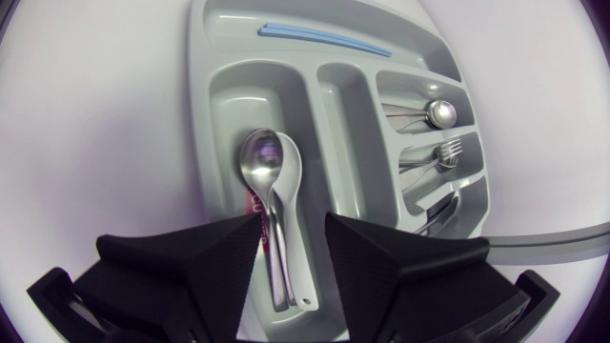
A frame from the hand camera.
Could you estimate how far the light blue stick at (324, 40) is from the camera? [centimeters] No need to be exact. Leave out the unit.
19
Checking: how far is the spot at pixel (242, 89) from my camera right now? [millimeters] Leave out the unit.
137
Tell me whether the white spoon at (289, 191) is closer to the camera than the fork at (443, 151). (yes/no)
Yes.
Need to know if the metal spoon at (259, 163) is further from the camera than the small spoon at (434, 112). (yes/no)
No.
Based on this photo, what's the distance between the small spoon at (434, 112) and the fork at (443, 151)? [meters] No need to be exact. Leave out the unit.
0.05
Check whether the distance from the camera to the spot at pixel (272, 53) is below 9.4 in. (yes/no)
Yes.
